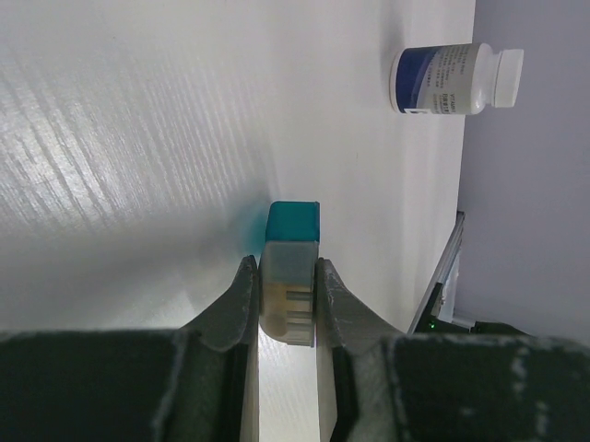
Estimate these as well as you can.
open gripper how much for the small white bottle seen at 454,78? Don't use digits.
Five centimetres.
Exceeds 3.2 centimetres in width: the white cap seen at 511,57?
No.
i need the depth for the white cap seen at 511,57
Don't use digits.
Twenty-five centimetres.
